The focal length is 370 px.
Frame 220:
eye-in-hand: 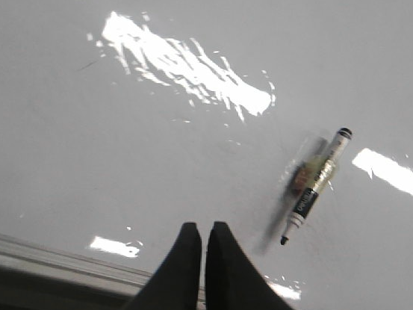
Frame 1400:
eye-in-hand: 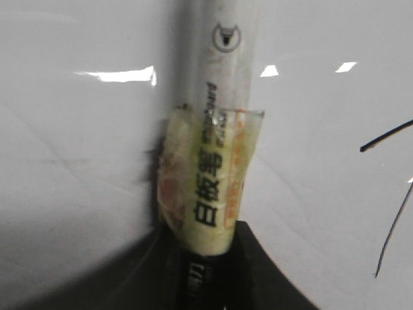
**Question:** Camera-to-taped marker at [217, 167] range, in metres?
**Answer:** From the lens, the taped marker at [217, 167] is about 0.084 meters away.

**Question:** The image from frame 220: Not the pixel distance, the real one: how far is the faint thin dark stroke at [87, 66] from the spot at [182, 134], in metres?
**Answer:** The distance of the faint thin dark stroke at [87, 66] from the spot at [182, 134] is about 0.087 meters.

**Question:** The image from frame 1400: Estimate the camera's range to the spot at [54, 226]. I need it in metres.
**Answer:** The z-distance from the camera to the spot at [54, 226] is 0.106 meters.

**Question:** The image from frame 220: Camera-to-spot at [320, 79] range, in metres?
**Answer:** The scene depth at the spot at [320, 79] is 0.369 meters.

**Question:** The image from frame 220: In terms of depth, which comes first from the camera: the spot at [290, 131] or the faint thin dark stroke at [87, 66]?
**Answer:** In the comparison between the spot at [290, 131] and the faint thin dark stroke at [87, 66], the closer to the camera is the faint thin dark stroke at [87, 66].

